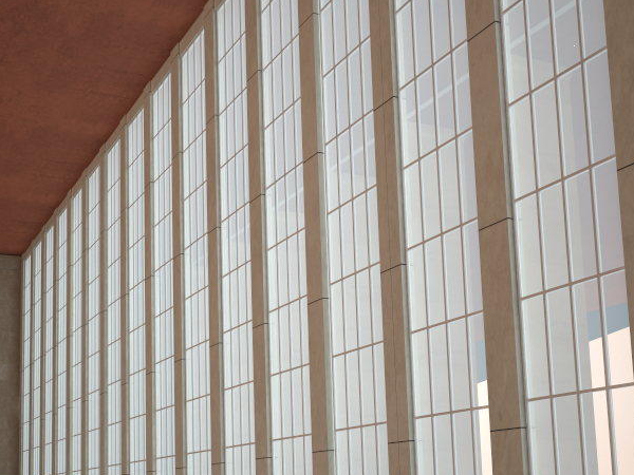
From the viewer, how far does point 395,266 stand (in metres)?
18.8

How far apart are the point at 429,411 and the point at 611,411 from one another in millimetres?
4675

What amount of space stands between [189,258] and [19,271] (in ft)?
104

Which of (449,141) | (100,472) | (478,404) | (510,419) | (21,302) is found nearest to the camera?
(510,419)

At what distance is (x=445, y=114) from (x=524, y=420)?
6183 millimetres

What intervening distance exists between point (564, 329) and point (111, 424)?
26785mm

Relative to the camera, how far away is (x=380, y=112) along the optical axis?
1998cm

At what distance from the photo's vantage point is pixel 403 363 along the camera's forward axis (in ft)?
59.7

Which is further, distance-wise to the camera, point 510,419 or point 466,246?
point 466,246

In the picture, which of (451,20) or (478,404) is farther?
(451,20)

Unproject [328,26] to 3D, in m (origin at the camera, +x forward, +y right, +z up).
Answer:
(22.95, 0.25, 4.92)

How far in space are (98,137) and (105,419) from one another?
12.0 meters

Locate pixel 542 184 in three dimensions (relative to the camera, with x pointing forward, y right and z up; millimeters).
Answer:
(15360, 3629, 837)

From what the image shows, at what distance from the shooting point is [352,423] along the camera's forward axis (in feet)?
65.7

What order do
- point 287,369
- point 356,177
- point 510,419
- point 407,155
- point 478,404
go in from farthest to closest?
1. point 287,369
2. point 356,177
3. point 407,155
4. point 478,404
5. point 510,419

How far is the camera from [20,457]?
2160 inches

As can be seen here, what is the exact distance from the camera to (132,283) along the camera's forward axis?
36.3 m

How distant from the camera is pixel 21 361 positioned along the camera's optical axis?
56.5m

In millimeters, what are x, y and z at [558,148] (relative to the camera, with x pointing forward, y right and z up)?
(15124, 3804, 1382)

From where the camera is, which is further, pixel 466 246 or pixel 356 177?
pixel 356 177

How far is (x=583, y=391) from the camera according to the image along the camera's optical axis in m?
13.9

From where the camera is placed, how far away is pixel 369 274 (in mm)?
19953

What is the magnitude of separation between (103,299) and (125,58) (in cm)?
1081
